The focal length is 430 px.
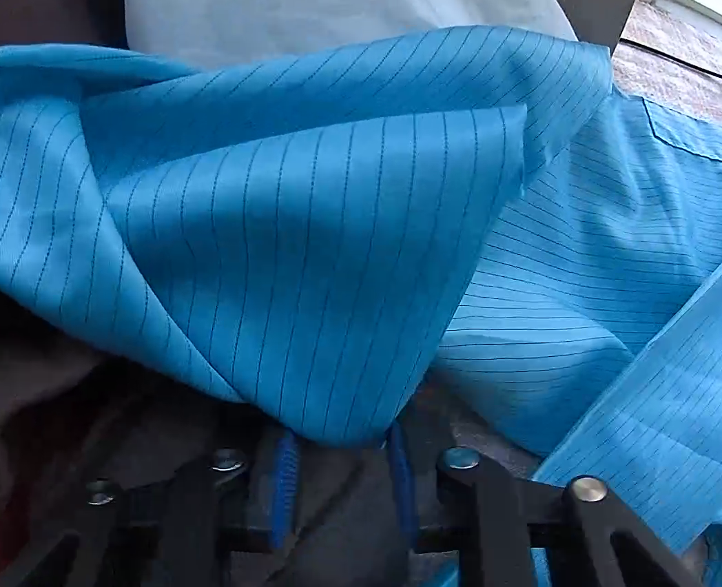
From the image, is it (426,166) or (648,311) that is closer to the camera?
(426,166)

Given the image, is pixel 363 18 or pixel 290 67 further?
pixel 363 18

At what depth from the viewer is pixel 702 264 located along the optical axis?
0.561 ft

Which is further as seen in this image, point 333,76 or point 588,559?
point 333,76

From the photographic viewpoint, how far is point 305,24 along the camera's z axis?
4.39 inches

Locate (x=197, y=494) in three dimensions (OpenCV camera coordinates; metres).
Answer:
(-0.028, 0.035, 0.064)

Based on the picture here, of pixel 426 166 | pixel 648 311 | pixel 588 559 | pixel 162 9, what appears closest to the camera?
pixel 588 559

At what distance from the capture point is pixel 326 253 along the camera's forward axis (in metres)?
0.076

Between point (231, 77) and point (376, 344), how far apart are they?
0.067 meters

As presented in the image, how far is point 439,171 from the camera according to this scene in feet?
0.236

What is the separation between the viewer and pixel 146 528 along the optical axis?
59 mm

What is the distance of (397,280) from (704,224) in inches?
8.42

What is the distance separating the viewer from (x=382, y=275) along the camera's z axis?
0.079 meters

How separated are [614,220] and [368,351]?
0.532 feet

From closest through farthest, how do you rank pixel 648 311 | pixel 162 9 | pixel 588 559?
pixel 588 559 → pixel 162 9 → pixel 648 311

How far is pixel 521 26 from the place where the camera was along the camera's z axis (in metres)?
0.140

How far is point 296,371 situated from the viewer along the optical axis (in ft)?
0.281

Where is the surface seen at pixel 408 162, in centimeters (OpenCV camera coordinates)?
(0.8, -2.3, 7.1)

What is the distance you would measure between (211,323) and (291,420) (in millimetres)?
27

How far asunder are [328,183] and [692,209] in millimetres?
224

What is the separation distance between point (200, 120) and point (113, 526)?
0.085m

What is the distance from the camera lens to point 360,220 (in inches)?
2.87

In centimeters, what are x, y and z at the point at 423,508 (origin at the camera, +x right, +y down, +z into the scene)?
(1.2, 3.9, 7.0)
